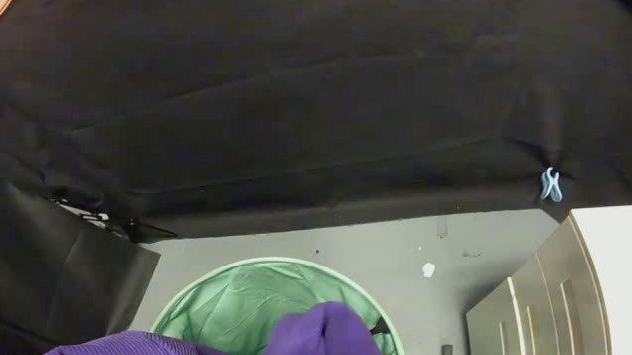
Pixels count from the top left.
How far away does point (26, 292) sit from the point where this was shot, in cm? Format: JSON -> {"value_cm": 59.0}
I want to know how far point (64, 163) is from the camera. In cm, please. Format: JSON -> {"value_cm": 75.5}
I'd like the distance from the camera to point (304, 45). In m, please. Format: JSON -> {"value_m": 0.606}
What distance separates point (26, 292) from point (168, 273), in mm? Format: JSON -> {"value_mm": 652}
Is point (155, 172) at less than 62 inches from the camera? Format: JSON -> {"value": true}
